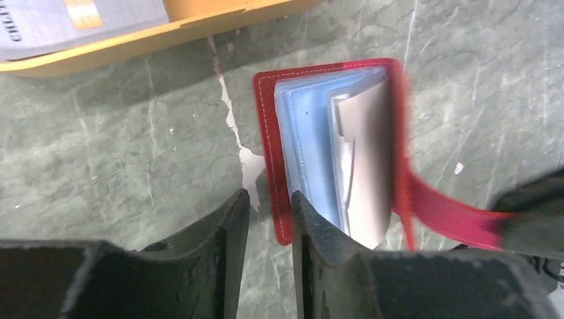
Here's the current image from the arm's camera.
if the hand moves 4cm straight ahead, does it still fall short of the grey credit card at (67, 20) No
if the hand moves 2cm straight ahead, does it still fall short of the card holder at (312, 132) Yes
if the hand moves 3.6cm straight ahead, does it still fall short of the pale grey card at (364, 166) No
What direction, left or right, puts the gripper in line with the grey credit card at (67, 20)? Left
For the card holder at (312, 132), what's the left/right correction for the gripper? 2.3cm to the right
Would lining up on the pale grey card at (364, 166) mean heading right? Yes
